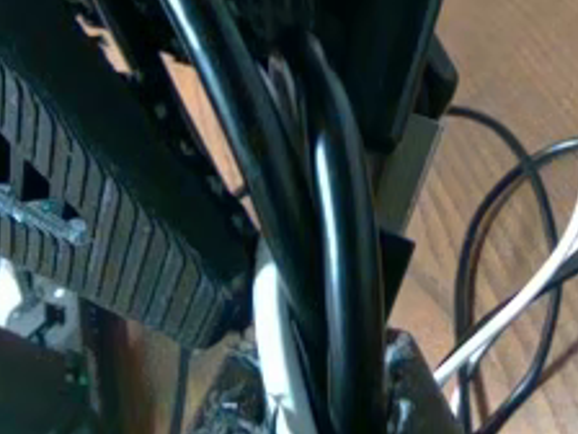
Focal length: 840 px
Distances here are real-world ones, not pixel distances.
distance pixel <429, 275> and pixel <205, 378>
13.8 centimeters
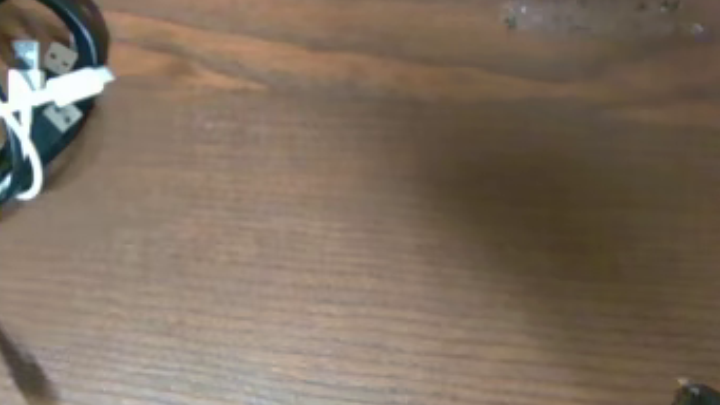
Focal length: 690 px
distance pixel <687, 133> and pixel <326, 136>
14.6 centimeters
